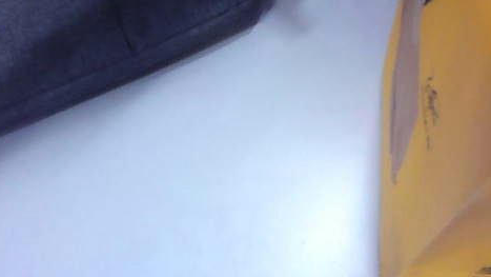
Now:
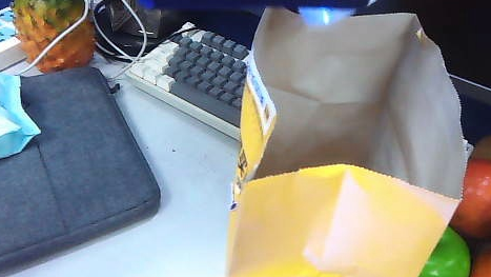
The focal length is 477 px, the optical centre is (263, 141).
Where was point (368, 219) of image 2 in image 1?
out of view
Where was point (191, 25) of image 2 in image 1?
out of view
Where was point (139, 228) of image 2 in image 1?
[234, 44]
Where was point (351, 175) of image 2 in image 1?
out of view
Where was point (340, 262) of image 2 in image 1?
out of view
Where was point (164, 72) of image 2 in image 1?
out of view
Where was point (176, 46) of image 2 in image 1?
out of view
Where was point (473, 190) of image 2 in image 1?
out of view
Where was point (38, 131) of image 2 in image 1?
out of view
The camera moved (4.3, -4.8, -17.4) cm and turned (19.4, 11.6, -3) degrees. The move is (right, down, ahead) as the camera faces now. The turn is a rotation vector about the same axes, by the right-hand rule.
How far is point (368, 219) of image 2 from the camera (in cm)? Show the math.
Match in image 1: out of view, so can't triangulate
Depth by eye: about 21.6 cm
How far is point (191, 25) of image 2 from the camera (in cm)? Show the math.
Match in image 1: out of view, so can't triangulate
Depth by eye: about 71.6 cm
